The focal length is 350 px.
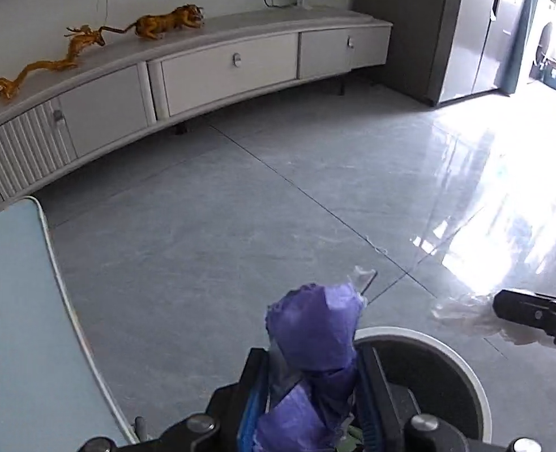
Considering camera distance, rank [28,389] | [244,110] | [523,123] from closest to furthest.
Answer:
[28,389] < [244,110] < [523,123]

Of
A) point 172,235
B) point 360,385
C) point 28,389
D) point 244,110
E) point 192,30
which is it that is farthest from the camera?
point 244,110

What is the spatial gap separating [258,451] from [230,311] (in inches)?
26.93

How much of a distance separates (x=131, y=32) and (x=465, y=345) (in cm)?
144.9

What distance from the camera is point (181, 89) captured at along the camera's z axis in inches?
43.51

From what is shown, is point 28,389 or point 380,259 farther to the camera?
point 380,259

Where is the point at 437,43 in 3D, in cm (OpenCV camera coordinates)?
(72.6, -89.5, 137.0)

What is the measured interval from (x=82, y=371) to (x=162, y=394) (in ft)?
1.630

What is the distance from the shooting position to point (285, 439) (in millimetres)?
80

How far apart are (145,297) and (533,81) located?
3.519m

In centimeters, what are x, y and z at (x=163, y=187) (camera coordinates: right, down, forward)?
(-36.8, -12.8, 107.4)

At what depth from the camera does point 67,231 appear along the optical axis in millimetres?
944

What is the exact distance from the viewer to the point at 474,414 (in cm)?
32.7

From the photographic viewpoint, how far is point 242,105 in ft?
4.939

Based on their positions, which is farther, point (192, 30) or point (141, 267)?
point (192, 30)

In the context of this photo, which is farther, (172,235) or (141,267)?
(172,235)

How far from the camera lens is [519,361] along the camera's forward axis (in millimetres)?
618

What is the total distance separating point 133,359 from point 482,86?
7.243ft

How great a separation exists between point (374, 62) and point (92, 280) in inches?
61.25

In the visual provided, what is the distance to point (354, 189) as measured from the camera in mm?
1063

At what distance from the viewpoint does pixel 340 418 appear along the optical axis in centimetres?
9.2

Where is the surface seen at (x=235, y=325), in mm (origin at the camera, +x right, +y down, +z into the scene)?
(-92, 210, 719)

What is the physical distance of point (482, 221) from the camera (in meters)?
0.969
